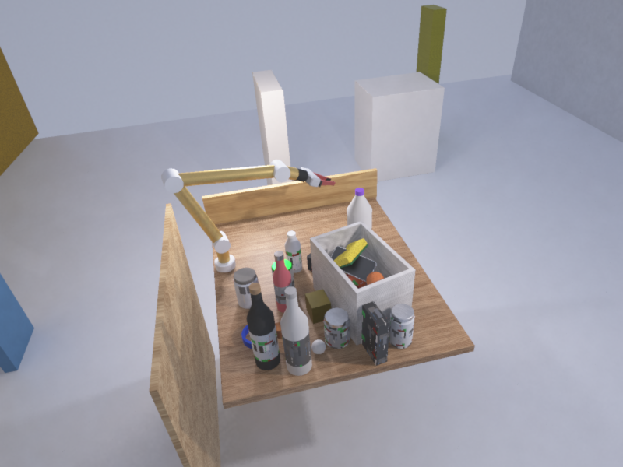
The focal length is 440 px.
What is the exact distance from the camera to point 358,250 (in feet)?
4.645

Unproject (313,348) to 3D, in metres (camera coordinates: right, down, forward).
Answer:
(0.006, 0.344, 1.320)

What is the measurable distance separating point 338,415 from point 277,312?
898 millimetres

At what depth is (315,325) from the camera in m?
1.433

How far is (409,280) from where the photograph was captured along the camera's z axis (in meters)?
1.308

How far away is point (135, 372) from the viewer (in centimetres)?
238.7

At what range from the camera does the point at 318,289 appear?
5.046ft

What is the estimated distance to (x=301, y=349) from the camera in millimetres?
1217

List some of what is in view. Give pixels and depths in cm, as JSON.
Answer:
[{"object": "jar", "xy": [336, 328], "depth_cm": 129.4}, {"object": "sponge", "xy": [351, 253], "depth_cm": 139.4}, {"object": "bottle", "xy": [281, 280], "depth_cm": 140.7}]

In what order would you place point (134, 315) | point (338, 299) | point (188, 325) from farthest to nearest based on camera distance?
point (134, 315) > point (188, 325) > point (338, 299)

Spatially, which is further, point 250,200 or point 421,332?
point 250,200

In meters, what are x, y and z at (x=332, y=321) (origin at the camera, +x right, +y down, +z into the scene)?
(0.063, 0.261, 1.299)

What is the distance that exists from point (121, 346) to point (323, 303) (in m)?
1.655

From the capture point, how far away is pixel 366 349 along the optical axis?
1332mm

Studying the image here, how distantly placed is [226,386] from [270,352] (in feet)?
0.532

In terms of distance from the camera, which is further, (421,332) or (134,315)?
(134,315)

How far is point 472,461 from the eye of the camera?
1.898 metres

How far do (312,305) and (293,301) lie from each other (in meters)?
0.276
